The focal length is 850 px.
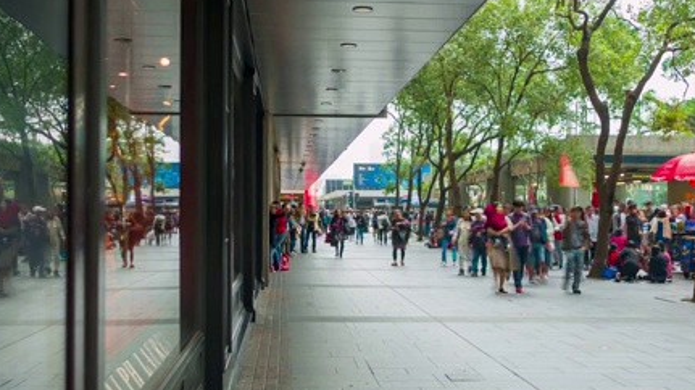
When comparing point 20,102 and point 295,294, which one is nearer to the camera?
point 20,102

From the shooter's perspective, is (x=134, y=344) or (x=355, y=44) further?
(x=355, y=44)

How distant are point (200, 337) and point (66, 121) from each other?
3596 millimetres

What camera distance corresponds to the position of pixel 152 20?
12.9ft

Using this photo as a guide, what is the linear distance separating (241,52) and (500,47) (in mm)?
20351

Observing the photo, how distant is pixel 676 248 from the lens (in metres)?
20.5

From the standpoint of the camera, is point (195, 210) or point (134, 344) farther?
point (195, 210)

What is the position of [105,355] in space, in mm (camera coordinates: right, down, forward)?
(-712, 473, 2528)

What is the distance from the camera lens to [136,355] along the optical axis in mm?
3312

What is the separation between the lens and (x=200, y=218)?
18.1 ft

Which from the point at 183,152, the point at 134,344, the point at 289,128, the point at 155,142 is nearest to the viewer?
the point at 134,344

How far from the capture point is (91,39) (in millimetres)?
2292

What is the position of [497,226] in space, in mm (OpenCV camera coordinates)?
(2780, 582, 15725)

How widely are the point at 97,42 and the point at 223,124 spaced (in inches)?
147

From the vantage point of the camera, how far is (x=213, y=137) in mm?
5987

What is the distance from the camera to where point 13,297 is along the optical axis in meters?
1.68

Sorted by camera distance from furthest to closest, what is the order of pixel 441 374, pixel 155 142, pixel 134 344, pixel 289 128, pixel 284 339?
pixel 289 128 → pixel 284 339 → pixel 441 374 → pixel 155 142 → pixel 134 344

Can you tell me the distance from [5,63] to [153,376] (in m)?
2.33

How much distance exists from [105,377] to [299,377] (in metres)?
5.10

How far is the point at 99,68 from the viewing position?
2320 millimetres

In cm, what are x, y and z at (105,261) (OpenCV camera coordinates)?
(-71, 20, 252)

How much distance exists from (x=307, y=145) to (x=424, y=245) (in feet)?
40.8

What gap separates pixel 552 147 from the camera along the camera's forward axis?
102 feet
